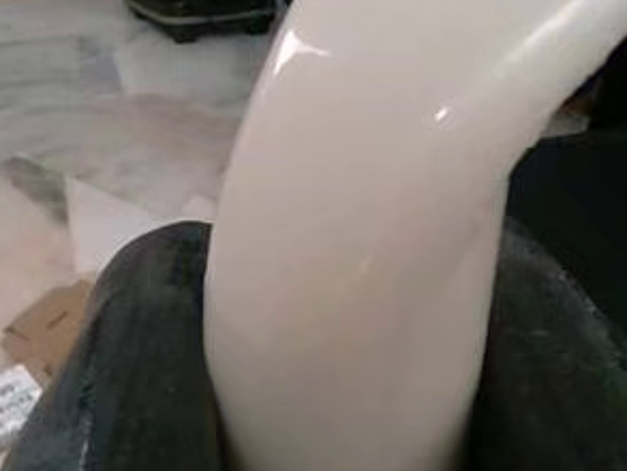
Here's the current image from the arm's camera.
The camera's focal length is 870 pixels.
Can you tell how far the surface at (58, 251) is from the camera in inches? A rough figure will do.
47 inches
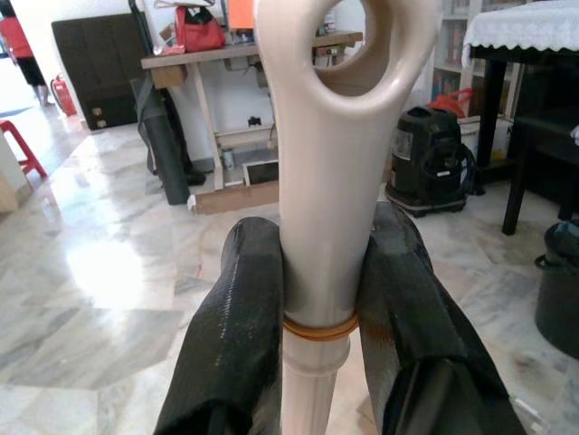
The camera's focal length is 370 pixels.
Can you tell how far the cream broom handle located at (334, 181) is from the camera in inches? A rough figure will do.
3 inches
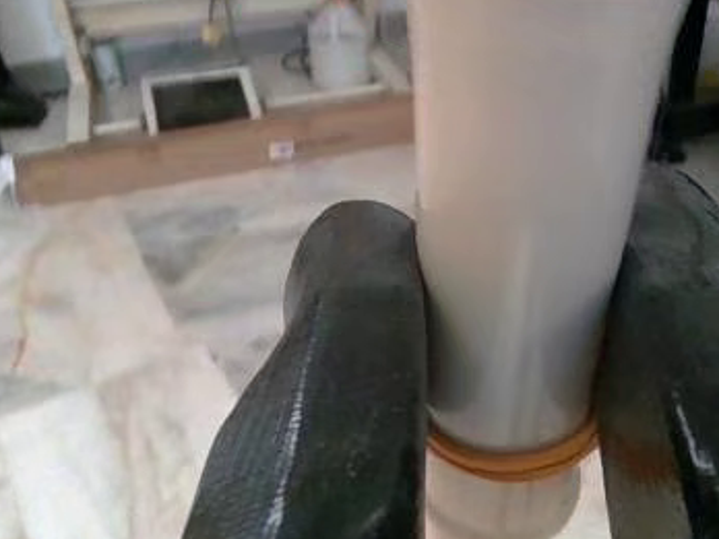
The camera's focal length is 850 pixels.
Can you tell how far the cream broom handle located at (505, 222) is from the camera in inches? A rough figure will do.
3 inches
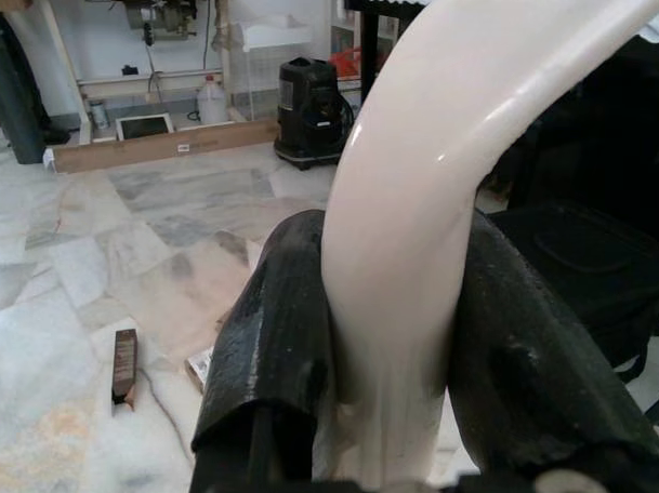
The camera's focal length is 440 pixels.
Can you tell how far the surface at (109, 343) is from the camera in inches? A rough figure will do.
40 inches
